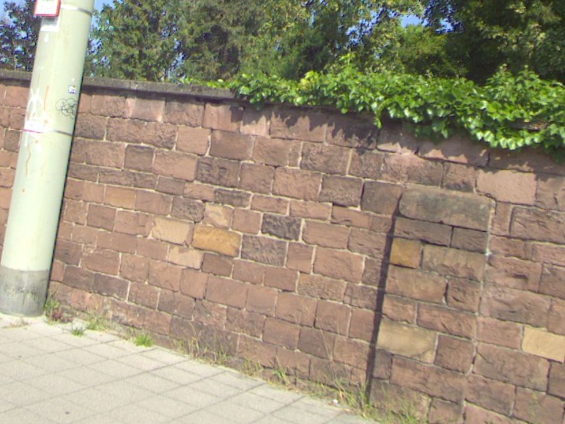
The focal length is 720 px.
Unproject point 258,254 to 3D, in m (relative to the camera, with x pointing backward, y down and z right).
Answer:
(-5.32, 0.30, -0.19)

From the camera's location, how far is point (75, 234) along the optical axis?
5.99m

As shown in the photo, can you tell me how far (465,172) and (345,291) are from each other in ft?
3.55

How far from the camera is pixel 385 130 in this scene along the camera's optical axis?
494 centimetres

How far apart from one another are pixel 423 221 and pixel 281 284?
3.57ft

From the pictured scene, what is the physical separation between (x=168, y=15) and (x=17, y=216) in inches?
811

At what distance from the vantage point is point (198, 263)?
5493 millimetres

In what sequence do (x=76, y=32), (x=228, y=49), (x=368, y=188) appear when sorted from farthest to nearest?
(x=228, y=49) → (x=76, y=32) → (x=368, y=188)

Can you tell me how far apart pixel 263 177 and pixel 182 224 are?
75 centimetres

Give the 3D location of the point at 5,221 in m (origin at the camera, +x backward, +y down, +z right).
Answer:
(-6.33, 0.09, -2.52)

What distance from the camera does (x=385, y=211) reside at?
4948 mm

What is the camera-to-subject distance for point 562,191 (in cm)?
458

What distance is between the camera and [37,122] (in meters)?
5.53

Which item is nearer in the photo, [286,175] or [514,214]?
[514,214]

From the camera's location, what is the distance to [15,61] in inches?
2259

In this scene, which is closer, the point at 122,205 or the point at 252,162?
the point at 252,162

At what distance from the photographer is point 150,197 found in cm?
570

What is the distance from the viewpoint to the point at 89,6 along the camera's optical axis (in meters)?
5.64

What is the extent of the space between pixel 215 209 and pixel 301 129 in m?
0.87

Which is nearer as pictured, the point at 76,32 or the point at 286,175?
the point at 286,175

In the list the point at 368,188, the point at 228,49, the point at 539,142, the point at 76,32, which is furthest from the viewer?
the point at 228,49

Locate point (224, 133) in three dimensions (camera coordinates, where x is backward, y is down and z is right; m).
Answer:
(-5.48, -0.58, -0.45)

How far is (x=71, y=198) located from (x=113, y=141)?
2.00 feet
